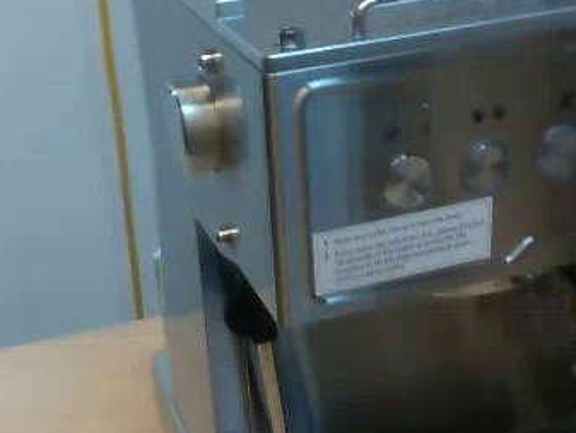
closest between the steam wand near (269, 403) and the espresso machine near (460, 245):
the espresso machine
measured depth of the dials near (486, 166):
14.5 in
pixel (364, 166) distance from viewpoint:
13.8 in
